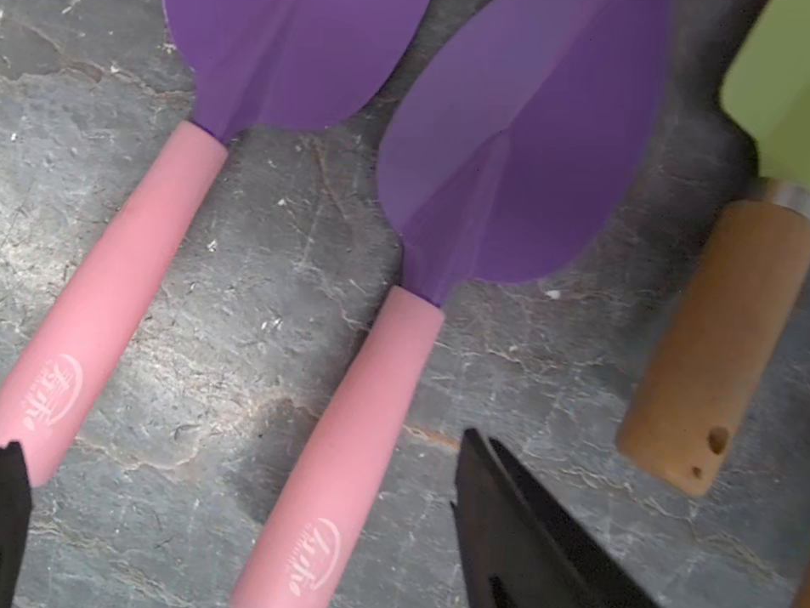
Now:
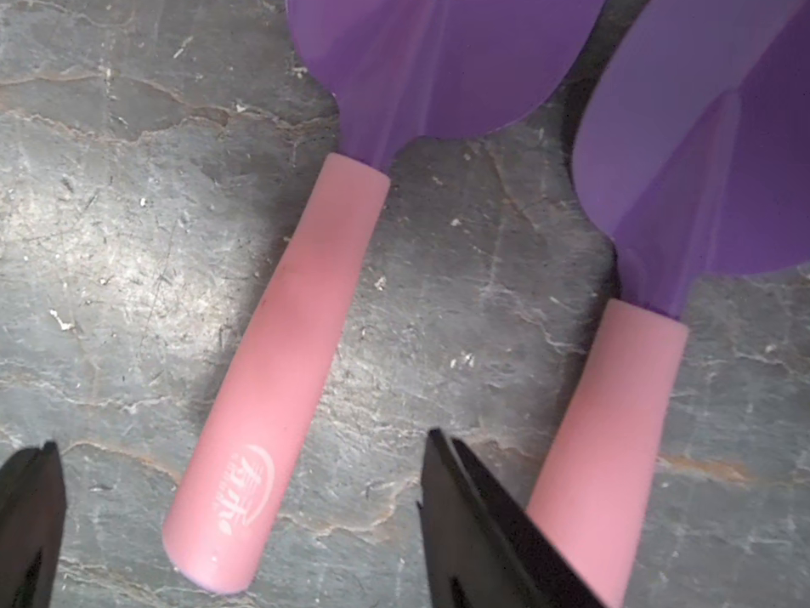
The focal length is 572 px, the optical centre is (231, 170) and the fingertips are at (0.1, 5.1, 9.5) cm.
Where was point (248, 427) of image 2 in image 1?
[66, 340]
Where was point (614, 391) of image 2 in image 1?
[380, 359]
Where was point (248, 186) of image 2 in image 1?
[110, 139]
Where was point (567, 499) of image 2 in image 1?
[332, 454]
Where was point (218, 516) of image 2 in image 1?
[24, 413]
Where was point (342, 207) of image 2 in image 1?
[185, 168]
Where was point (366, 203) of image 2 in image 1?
[206, 169]
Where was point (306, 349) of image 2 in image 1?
[132, 282]
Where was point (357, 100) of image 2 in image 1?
[212, 82]
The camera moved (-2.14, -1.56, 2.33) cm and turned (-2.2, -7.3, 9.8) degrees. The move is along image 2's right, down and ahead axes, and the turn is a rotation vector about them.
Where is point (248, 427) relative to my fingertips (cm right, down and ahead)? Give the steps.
Same point in image 1: (66, 340)
Lens distortion: small
Corrected for the turn = (66, 340) rotated by (2.2, 7.3, -9.8) degrees = (172, 331)
Parallax in y = 331 − 427 = -96 px
Pixels from centre = 331 − 170 = 161 px
Depth = (focal length × move down − pixels from centre × move ahead) / parallax = (572 × (-1.56) − 161 × 2.33) / (-96) = (-892.32 − 375.13) / (-96) = -1267.45 / (-96) = 13.2 cm
Right of the camera ≈ 0.4 cm
Down from the camera ≈ 5.5 cm
Offset = (right, down, depth) − fingertips = (0.4, 5.5, 13.2) − (0.1, 5.1, 9.5) = (0.3, 0.4, 3.7) cm
Between the fingers? no
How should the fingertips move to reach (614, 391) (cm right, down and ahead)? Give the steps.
Same point in image 1: (380, 359)
Lens distortion: small
Corrected for the turn = (380, 359) rotated by (2.2, 7.3, -9.8) degrees = (488, 308)
Parallax in x = 488 − 614 = -126 px
Pixels from centre = 488 − 231 = 257 px
Depth = (focal length × move right − pixels from centre × move ahead) / parallax = (572 × (-2.14) − 257 × 2.33) / (-126) = (-1224.08 − 598.81) / (-126) = -1822.89 / (-126) = 14.5 cm
Right of the camera ≈ 9.8 cm
Down from the camera ≈ 5.2 cm
Offset = (right, down, depth) − fingertips = (9.8, 5.2, 14.5) − (0.1, 5.1, 9.5) = (9.7, 0.1, 5.0) cm
Between the fingers? no
